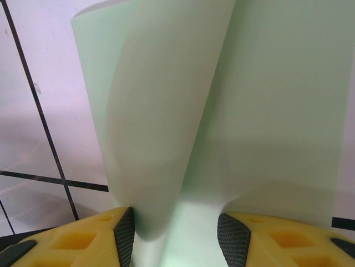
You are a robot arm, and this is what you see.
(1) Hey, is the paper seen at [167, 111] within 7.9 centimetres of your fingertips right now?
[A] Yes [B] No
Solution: A
